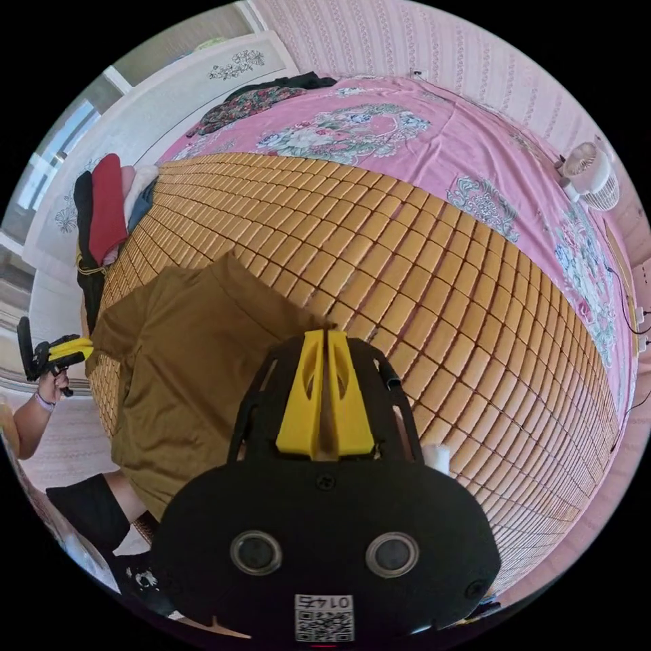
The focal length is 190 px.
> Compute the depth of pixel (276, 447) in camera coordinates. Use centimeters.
I'd estimate 5.7 centimeters.
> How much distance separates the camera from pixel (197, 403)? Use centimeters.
It's roughly 18.5 centimeters from the lens.
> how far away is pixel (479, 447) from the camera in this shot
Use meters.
Maybe 0.127 meters.
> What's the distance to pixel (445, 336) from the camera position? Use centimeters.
The camera is 15.2 centimeters from pixel (445, 336).
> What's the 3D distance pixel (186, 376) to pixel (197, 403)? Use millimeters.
Around 37 millimeters, point to point.
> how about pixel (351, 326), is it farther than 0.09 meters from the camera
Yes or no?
Yes
